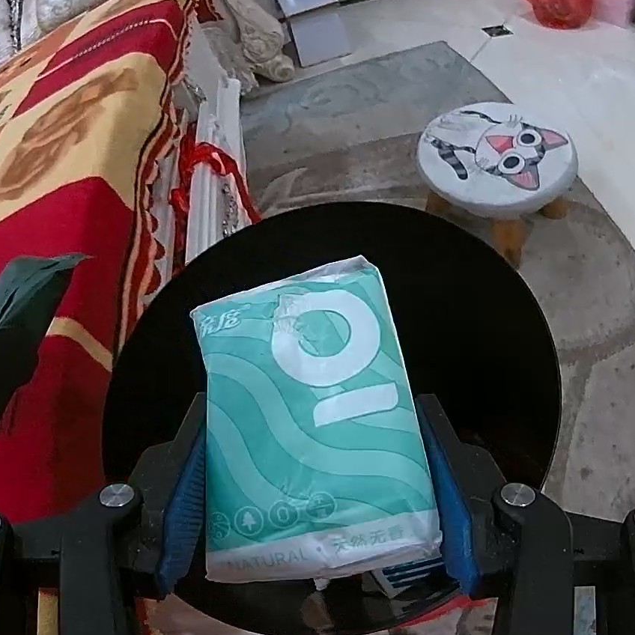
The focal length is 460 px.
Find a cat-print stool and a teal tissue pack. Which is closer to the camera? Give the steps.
Cat-print stool: pixel (497, 161), depth ≈ 65.6 cm
Teal tissue pack: pixel (318, 485), depth ≈ 8.8 cm
Compare the depths: 8.8 < 65.6
Closer to the camera: teal tissue pack
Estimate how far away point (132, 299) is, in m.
0.308
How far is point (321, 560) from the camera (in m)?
0.081
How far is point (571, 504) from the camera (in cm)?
50.2
